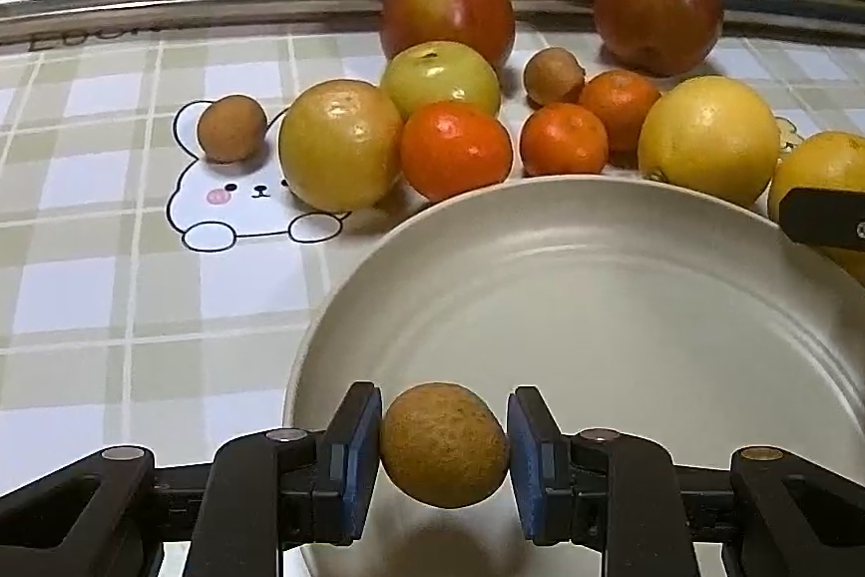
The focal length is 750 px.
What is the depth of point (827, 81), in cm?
38.3
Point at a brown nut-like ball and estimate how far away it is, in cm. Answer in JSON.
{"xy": [445, 448], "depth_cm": 13.2}
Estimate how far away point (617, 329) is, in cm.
22.8
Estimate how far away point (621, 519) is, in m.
0.080
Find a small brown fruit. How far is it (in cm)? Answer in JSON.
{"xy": [551, 79], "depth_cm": 31.8}
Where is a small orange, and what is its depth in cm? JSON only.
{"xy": [456, 147], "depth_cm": 24.3}
